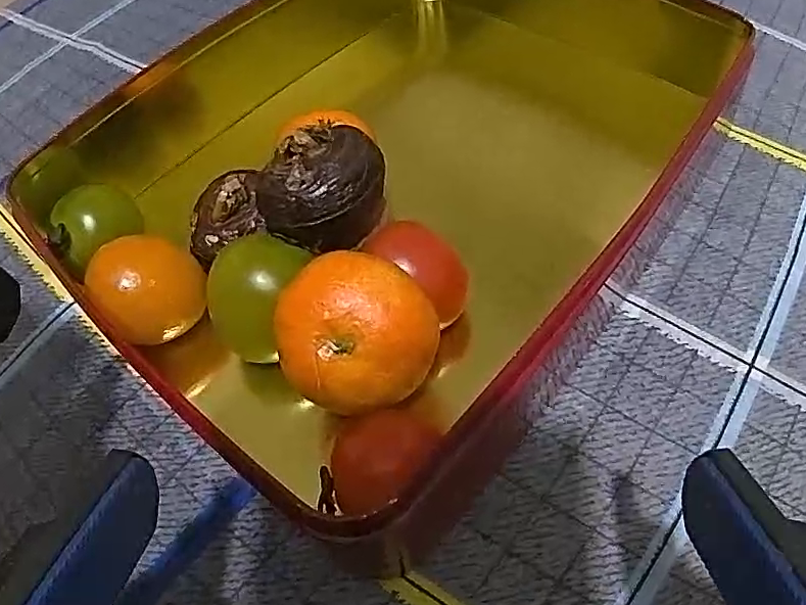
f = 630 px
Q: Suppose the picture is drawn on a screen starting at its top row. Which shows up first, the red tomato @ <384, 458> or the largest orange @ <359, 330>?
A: the largest orange
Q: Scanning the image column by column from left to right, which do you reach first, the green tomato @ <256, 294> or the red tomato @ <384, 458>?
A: the green tomato
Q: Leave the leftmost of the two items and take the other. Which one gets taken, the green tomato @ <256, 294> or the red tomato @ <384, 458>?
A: the red tomato
